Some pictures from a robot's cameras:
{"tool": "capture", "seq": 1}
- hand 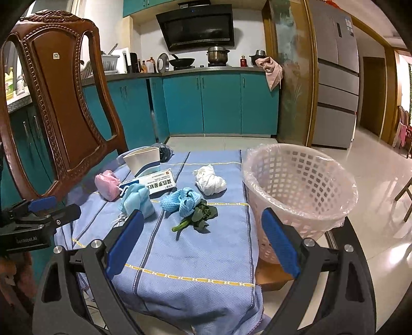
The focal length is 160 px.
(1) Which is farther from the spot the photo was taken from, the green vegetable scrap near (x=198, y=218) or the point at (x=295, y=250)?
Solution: It would be the green vegetable scrap near (x=198, y=218).
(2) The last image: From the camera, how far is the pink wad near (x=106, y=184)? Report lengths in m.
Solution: Approximately 0.319 m.
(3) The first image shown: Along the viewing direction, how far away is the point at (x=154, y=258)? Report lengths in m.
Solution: Depth: 0.206 m.
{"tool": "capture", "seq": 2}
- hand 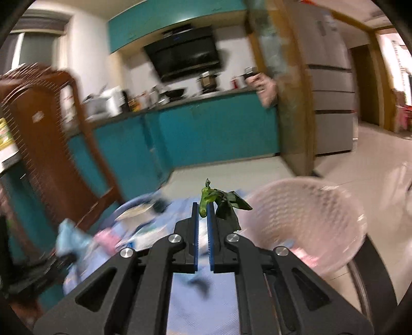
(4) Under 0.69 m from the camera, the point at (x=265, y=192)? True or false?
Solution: true
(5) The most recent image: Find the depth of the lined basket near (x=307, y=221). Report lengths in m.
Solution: It's 0.364 m away.
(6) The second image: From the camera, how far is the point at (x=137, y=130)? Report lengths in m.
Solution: Depth: 1.265 m.
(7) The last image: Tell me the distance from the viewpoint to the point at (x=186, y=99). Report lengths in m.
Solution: 1.574 m from the camera.
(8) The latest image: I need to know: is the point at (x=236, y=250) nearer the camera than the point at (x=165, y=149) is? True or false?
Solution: true
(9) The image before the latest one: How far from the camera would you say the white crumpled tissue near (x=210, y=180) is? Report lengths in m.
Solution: 0.314 m.
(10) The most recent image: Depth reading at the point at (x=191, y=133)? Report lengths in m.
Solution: 1.727 m or so.
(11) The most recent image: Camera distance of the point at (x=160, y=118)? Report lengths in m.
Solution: Maybe 1.694 m.
